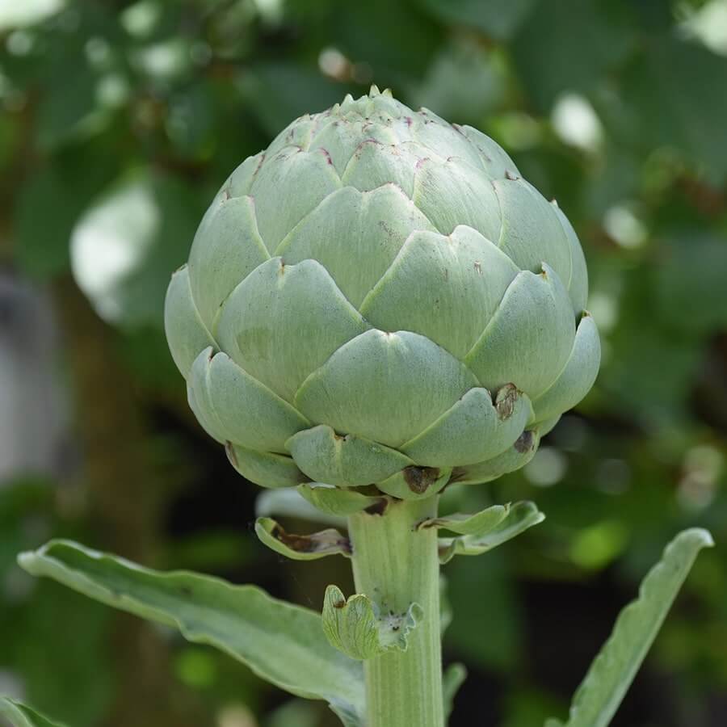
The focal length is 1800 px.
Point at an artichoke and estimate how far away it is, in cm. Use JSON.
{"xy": [381, 307], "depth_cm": 40.8}
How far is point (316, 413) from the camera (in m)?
0.419
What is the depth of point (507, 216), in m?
0.422
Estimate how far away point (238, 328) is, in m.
0.421
